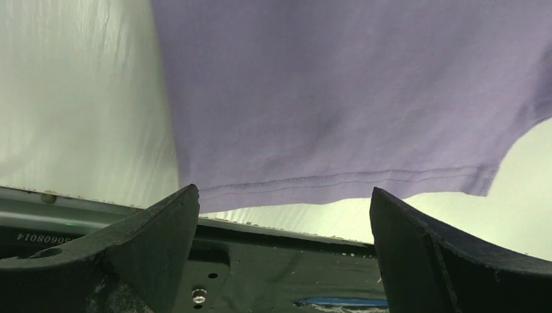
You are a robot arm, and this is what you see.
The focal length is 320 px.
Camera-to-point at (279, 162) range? approx. 171 mm
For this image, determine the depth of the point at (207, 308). approx. 243 mm
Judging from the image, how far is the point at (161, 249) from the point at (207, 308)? approx. 161 mm
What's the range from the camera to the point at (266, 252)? approx. 220 mm
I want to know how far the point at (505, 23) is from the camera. approx. 140 mm
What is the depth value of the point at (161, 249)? approx. 106 mm
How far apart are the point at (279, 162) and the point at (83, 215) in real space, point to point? approx. 112 mm
